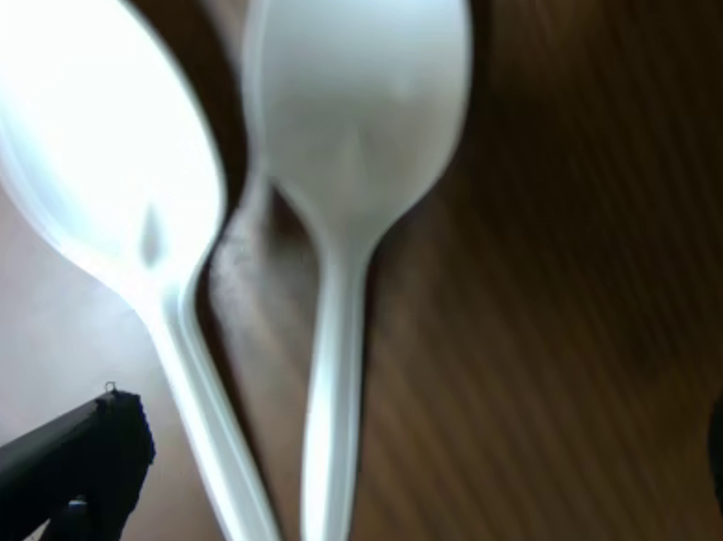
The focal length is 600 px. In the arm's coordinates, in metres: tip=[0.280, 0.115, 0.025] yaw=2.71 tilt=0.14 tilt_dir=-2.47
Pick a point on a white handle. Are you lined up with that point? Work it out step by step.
White handle: pixel (336, 367)
Where the gripper would land: (407, 313)
Error right in the picture ≈ -0.016 m
Error up in the picture ≈ -0.012 m
Picture right, in the arm's axes = (cos(yaw), sin(yaw)) = (cos(2.71), sin(2.71)) = (-0.908, 0.418)
Picture up, in the arm's axes = (-sin(yaw), cos(yaw)) = (-0.418, -0.908)
Move = error right × picture right + error up × picture up = -0.016 × (-0.908, 0.418) + (-0.012) × (-0.418, -0.908) = (0.020, 0.004) m
Goal = tip + move = (0.280, 0.115) + (0.020, 0.004) = (0.300, 0.119) m
Distance to move = √(0.020² + 0.004²) = 0.02040 m
Lined up (within 0.02 m)? 0.02040 ≥ 0.02, so no
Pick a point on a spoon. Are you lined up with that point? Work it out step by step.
Spoon: pixel (97, 147)
Where the gripper would land: (407, 313)
Error right in the picture ≈ -0.056 m
Error up in the picture ≈ 0.039 m
Picture right, in the arm's axes = (cos(yaw), sin(yaw)) = (cos(2.71), sin(2.71)) = (-0.908, 0.418)
Picture up, in the arm's axes = (-sin(yaw), cos(yaw)) = (-0.418, -0.908)
Move = error right × picture right + error up × picture up = -0.056 × (-0.908, 0.418) + 0.039 × (-0.418, -0.908) = (0.035, -0.059) m
Goal = tip + move = (0.280, 0.115) + (0.035, -0.059) = (0.315, 0.056) m
Distance to move = √(0.035² + (-0.059)²) = 0.069 m
Lined up (within 0.02 m)? 0.069 ≥ 0.02, so no
